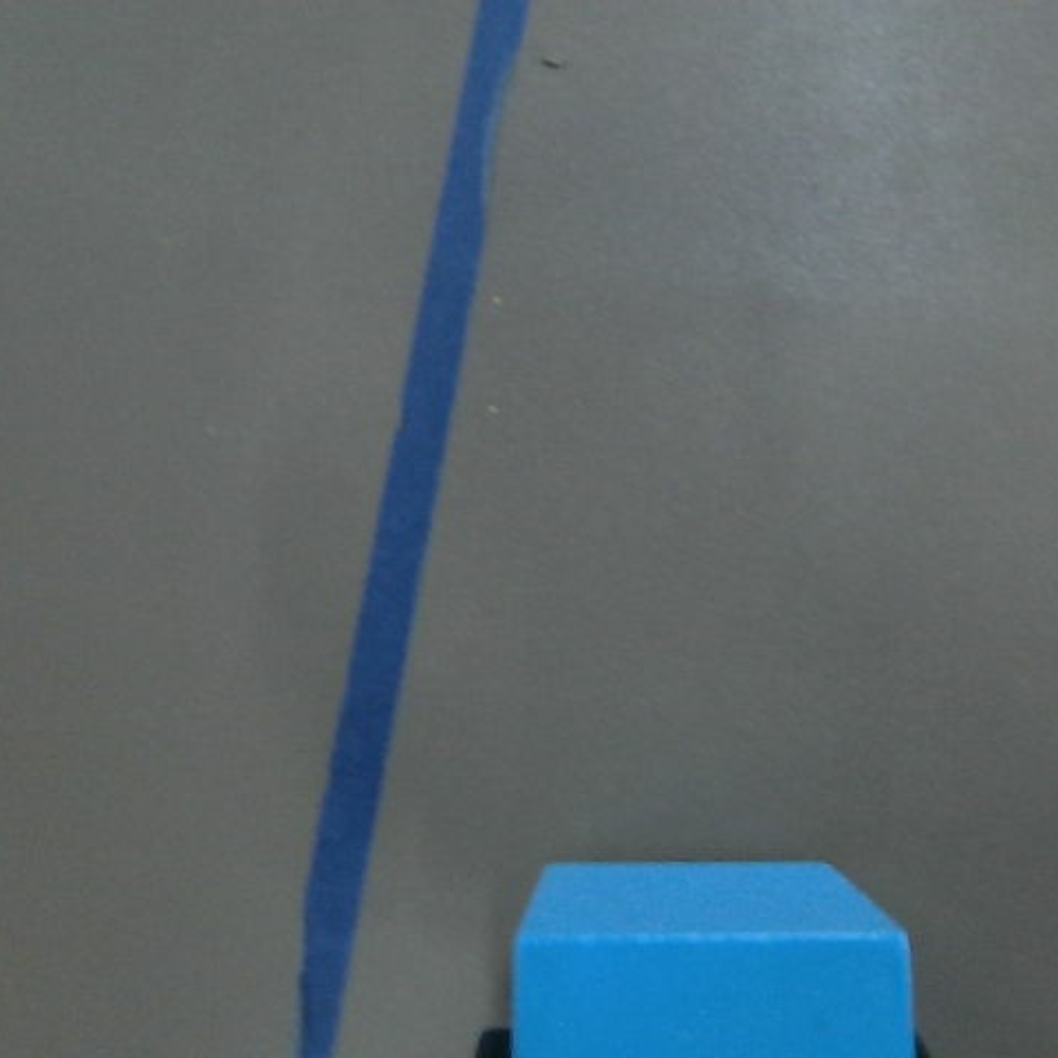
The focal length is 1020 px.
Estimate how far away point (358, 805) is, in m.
0.181
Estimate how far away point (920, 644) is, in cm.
18.3
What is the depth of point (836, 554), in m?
0.186
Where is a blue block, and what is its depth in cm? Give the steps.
Pixel: (644, 959)
Edges: (516, 961), (909, 961)
Apparent size = 909 - 516 = 393 px
Actual size ≈ 4.9 cm
Distance from the camera = focal length * actual size / apparent size = 1020 * 4.9 / 393 = 12.7 cm
